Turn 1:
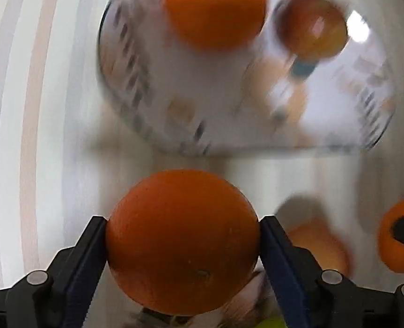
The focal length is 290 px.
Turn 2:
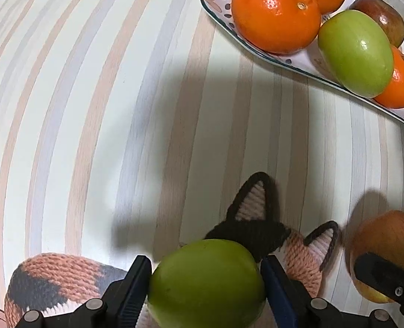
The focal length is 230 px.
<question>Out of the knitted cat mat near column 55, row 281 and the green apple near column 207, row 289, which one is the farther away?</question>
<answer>The knitted cat mat</answer>
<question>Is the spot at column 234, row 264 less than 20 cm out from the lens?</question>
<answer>Yep</answer>
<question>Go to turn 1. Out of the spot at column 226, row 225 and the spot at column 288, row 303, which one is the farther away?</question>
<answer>The spot at column 226, row 225</answer>
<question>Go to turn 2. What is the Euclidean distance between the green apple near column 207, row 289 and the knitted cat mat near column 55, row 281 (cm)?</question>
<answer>11.7 cm</answer>
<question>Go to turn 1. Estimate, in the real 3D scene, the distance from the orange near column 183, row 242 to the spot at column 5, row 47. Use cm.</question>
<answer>23.8 cm</answer>
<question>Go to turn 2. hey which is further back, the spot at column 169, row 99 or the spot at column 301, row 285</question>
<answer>The spot at column 169, row 99</answer>
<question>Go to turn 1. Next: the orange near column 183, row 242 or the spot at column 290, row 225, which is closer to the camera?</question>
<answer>The orange near column 183, row 242</answer>
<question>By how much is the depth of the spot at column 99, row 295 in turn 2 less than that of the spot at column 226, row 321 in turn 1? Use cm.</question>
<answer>10.6 cm</answer>
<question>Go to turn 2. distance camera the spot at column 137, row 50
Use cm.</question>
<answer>14.5 cm</answer>
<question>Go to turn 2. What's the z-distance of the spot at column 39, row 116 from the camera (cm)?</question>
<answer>13.2 cm</answer>
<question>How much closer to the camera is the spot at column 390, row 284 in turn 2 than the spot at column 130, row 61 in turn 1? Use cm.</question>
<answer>13.4 cm</answer>
